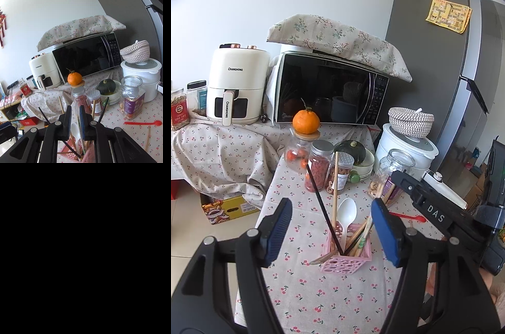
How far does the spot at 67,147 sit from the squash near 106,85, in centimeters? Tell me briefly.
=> Approximately 32.4 centimetres.
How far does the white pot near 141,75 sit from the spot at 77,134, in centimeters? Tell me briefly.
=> Approximately 31.8 centimetres.
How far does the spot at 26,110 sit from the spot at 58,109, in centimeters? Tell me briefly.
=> Approximately 34.2 centimetres.
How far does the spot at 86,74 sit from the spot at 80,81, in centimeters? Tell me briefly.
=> Approximately 12.5 centimetres.
